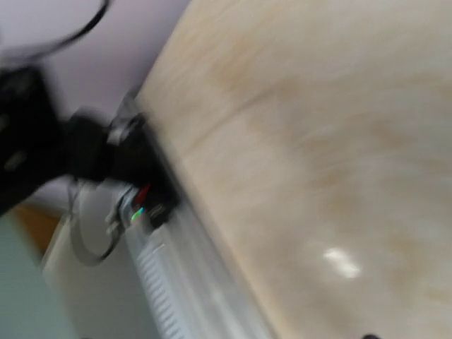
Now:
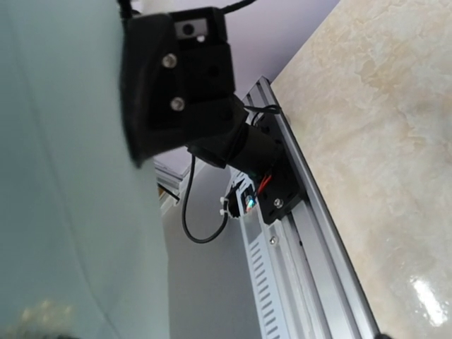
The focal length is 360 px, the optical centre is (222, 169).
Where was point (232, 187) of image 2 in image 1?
[115, 204]
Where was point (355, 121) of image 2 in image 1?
[212, 120]
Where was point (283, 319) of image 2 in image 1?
[183, 319]
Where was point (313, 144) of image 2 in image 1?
[179, 148]
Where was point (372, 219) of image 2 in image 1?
[239, 208]
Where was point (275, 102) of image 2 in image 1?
[142, 113]
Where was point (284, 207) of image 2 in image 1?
[166, 212]
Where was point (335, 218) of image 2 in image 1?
[209, 214]
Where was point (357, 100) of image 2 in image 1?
[211, 99]
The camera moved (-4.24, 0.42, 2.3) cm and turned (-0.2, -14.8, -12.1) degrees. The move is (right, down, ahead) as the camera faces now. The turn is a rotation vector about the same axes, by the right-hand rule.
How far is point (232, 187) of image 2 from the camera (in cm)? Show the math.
In image 1: (115, 204)
Lens distortion: small
Corrected for the turn = (115, 204) rotated by (0.2, 14.8, 12.1) degrees = (206, 189)
Disparity in x = 206 - 232 = -26 px
Pixels from centre = 206 - 222 = -16 px
Depth = (focal length * move right - pixels from centre * move ahead) / disparity = (360 * (-4.24) - (-16) * 2.3) / (-26) = (-1526.4 - (-36.8)) / (-26) = -1489.6 / (-26) = 57.3 cm
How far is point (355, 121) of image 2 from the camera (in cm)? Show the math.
In image 1: (212, 120)
Lens distortion: too large to triangulate
Estimated depth ≈ 40.3 cm
